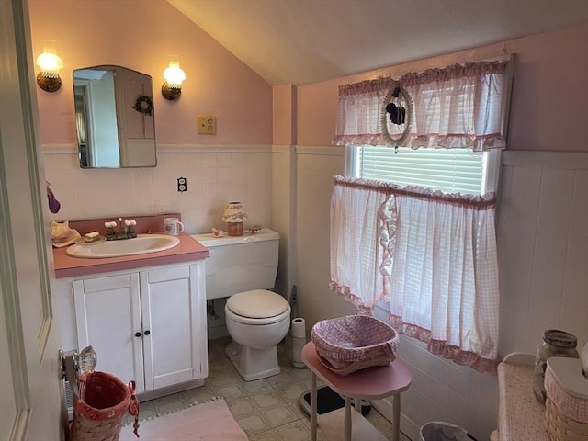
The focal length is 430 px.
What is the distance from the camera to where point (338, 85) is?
96.8 inches

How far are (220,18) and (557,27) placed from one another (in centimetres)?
183

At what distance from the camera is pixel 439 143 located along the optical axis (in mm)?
1759

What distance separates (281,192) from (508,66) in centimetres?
182

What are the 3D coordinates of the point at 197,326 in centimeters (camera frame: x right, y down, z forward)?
(-56, 62, 252)

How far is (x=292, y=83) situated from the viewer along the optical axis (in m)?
2.87

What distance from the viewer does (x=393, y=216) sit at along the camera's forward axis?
204cm

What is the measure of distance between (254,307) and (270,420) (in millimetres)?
631

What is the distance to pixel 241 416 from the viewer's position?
2371mm

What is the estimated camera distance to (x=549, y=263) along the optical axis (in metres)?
1.50

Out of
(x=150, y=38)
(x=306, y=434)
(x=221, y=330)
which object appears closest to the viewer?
(x=306, y=434)

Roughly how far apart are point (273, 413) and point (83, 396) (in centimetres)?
146

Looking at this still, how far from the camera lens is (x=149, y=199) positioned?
2826 mm

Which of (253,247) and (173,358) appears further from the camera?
(253,247)

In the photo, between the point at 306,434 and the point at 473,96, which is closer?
the point at 473,96

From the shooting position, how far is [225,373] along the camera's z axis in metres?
2.79

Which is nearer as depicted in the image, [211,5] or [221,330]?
[211,5]

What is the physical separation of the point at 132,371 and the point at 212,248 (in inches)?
33.7

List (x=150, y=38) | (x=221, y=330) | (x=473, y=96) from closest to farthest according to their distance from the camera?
(x=473, y=96) → (x=150, y=38) → (x=221, y=330)

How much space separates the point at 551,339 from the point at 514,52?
98 cm

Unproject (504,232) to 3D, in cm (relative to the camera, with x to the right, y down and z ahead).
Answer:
(80, 5, 164)

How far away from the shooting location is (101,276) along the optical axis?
2.22 meters

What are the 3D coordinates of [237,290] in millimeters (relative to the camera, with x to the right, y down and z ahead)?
(-383, 477, 2943)
